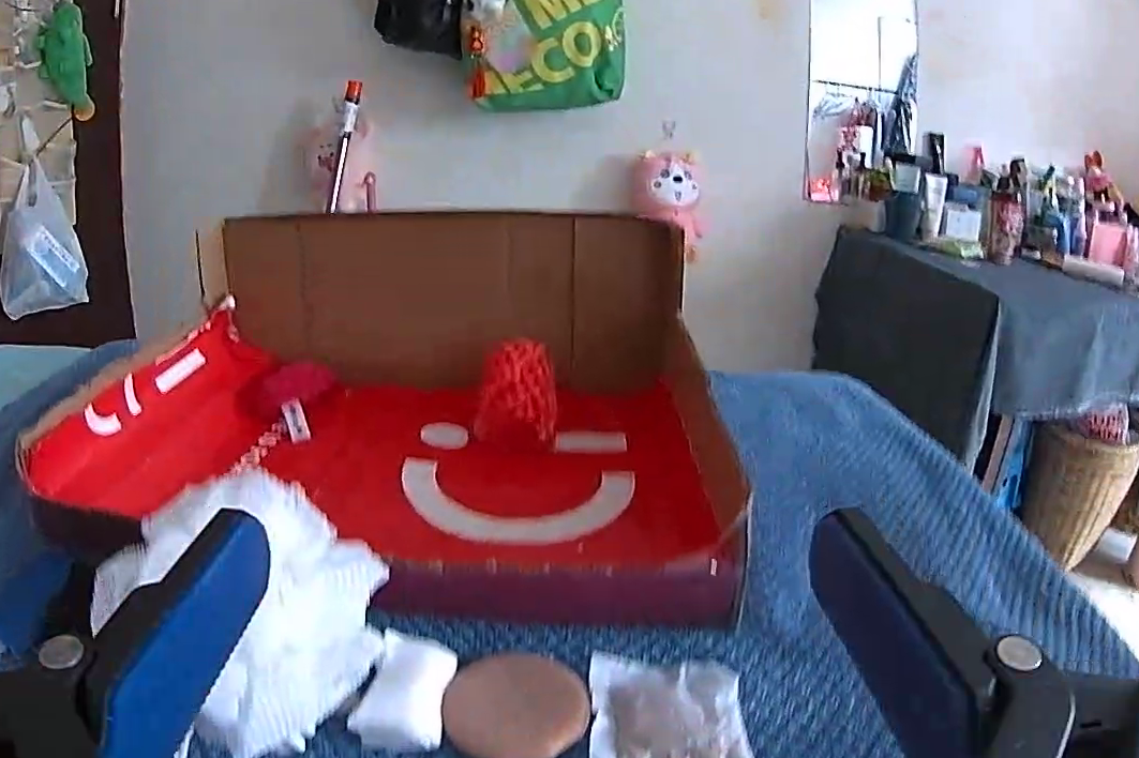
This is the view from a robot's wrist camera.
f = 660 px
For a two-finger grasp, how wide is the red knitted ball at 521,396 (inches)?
Just about 2 inches.

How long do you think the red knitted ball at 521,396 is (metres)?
My estimate is 0.07 metres.

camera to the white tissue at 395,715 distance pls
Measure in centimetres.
Its depth is about 19 centimetres.

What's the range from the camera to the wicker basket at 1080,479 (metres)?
Looks like 1.08 metres.

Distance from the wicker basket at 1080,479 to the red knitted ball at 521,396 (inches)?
About 57 inches apart.

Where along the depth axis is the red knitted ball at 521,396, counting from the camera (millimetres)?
About 404 millimetres from the camera.

